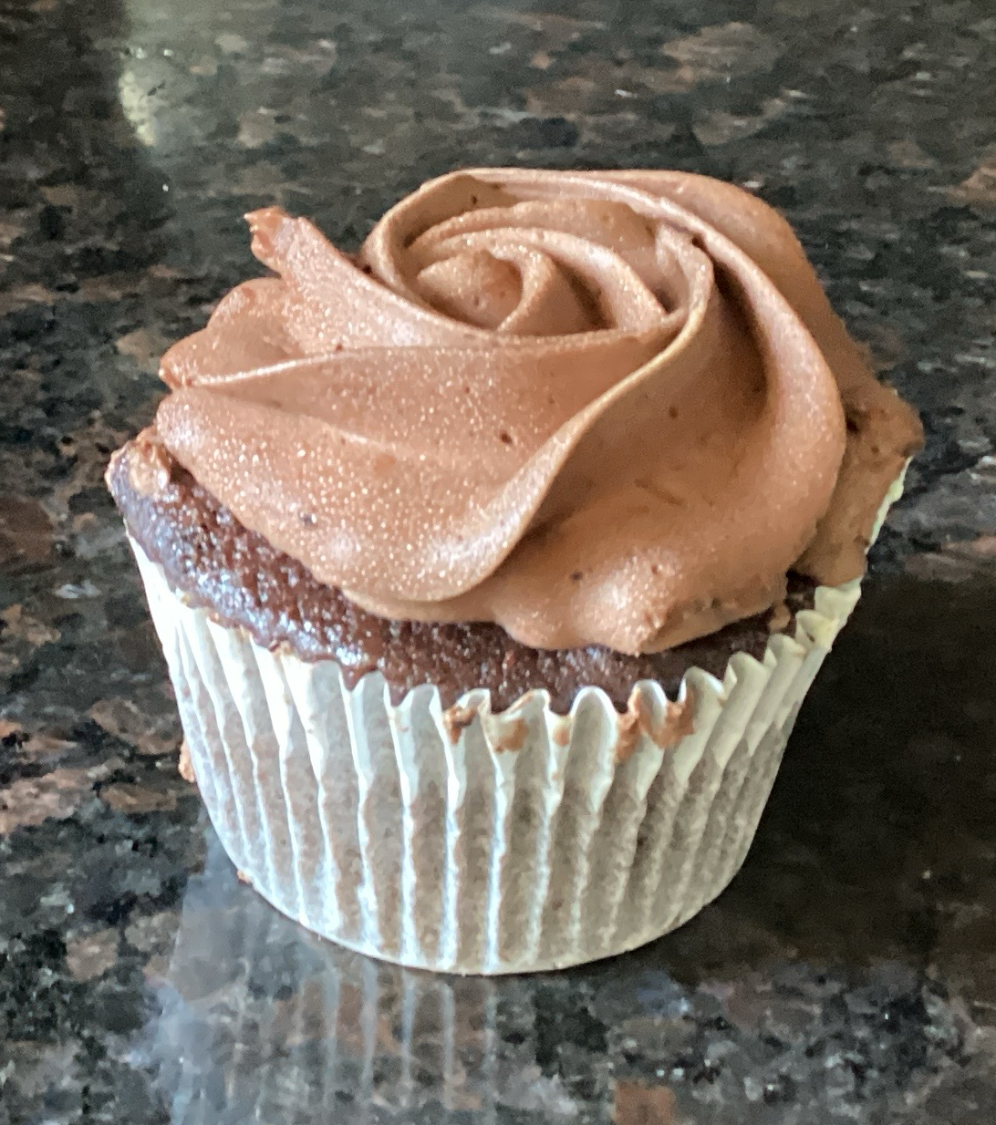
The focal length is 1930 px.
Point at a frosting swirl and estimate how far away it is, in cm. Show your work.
Location: (544, 405)
Edge pixels: (168, 383), (917, 433)
Apparent size = √((917 - 168)² + (433 - 383)²) = 751 px
Real size ≈ 6.6 cm
Depth = focal length · real size / apparent size = 1930 · 6.6 / 751 = 17.0 cm
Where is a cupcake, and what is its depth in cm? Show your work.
Location: (508, 557)
Edge pixels: (339, 940), (682, 174)
Apparent size = √((682 - 339)² + (940 - 174)²) = 839 px
Real size ≈ 7.5 cm
Depth = focal length · real size / apparent size = 1930 · 7.5 / 839 = 17.3 cm
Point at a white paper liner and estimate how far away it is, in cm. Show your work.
Location: (482, 793)
Edge pixels: (201, 782), (763, 804)
Apparent size = √((763 - 201)² + (804 - 782)²) = 562 px
Real size ≈ 5.4 cm
Depth = focal length · real size / apparent size = 1930 · 5.4 / 562 = 18.5 cm
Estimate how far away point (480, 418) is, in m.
0.166
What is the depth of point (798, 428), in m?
0.170
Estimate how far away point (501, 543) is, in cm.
15.9
